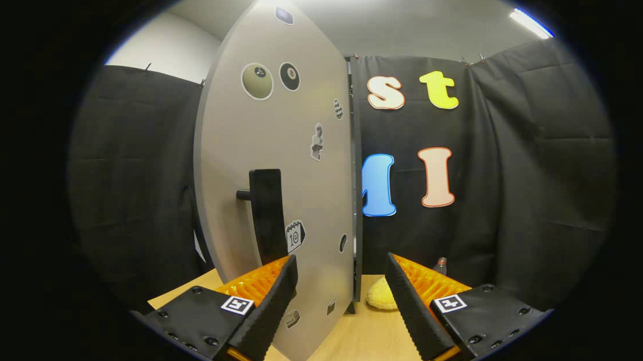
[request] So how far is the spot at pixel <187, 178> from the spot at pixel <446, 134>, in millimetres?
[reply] 1434 millimeters.
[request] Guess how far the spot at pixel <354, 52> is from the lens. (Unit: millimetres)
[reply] 813 millimeters.
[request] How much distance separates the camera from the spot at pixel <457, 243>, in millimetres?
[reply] 660 millimeters.
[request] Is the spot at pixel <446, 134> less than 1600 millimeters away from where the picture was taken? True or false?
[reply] True.
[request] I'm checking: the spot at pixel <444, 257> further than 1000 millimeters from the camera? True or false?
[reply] False.
